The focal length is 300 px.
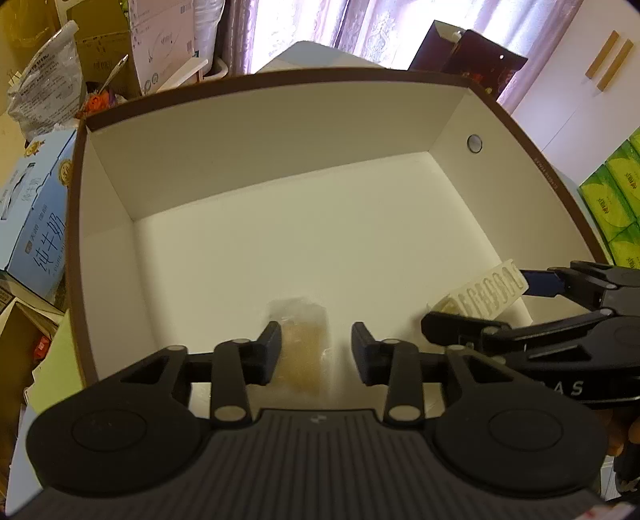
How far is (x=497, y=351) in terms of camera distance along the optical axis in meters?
0.101

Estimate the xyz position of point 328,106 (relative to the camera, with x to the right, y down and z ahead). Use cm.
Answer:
(0.8, -11.6, 21.2)

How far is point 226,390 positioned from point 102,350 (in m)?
0.070

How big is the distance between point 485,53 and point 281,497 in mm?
354

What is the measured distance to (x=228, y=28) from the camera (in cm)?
106.8

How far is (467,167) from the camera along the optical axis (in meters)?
0.291

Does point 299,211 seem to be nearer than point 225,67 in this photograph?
Yes

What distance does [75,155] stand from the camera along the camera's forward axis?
0.115 m

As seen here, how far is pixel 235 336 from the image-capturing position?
0.669ft

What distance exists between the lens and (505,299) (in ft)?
0.526

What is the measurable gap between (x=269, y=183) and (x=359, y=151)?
9.6 cm

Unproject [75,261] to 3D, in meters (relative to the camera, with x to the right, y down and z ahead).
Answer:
(-0.103, 0.003, 0.096)

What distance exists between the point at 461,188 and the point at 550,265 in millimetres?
136

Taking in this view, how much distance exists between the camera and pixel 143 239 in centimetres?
21.9

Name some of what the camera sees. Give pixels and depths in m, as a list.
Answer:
- box (280,120): 0.206 m

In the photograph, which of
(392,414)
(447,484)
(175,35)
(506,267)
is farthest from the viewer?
(175,35)

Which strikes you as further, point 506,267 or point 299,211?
point 299,211

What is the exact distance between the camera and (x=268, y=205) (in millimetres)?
257
